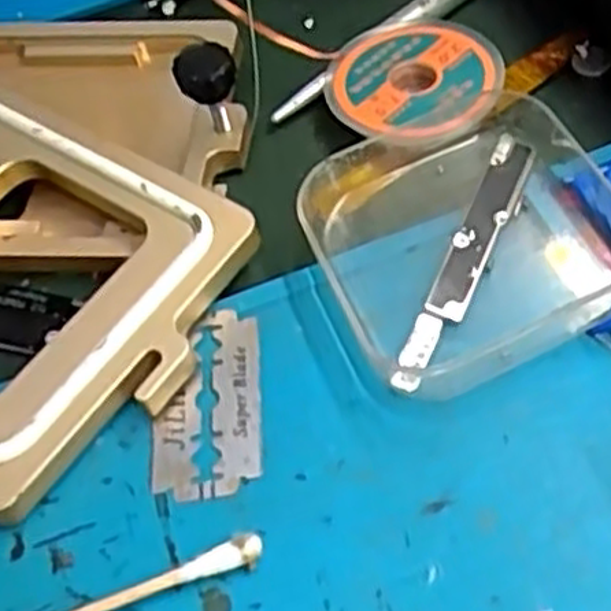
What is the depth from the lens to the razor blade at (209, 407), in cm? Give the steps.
Opposite edges: (217, 310), (217, 499)
True span parallel to the image plane ≈ 3.9 cm
Span in the image = 499 - 310 = 189 px
Focal length ≈ 940 px
Depth = focal length · true span / span in the image = 940 · 3.9 / 189 = 19.4 cm
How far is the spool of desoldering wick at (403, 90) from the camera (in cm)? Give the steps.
Opposite edges: (324, 86), (503, 86)
True span parallel to the image plane ≈ 4.6 cm
Span in the image = 503 - 324 = 179 px
Depth = focal length · true span / span in the image = 940 · 4.6 / 179 = 24.2 cm
